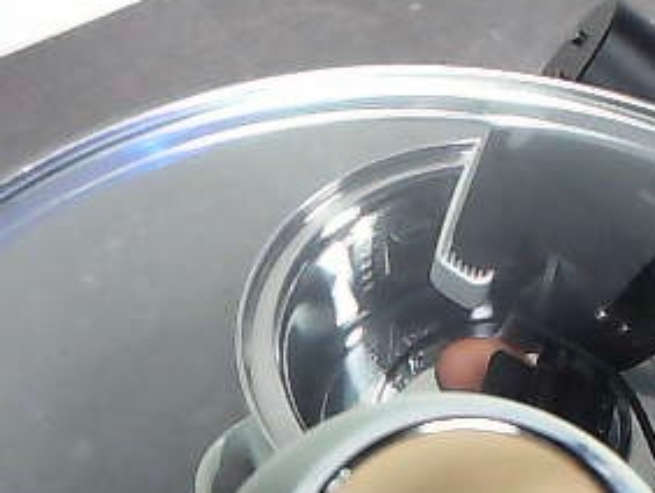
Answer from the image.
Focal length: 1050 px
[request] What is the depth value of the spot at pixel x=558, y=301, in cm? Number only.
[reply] 21.5
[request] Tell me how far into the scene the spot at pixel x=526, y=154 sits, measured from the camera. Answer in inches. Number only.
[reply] 8.1
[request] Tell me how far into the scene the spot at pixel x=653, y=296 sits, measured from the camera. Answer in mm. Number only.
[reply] 212
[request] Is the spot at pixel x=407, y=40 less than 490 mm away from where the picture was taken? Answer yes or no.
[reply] no
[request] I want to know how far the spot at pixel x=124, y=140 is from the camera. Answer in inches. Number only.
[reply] 7.7
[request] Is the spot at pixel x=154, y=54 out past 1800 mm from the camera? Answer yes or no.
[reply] no
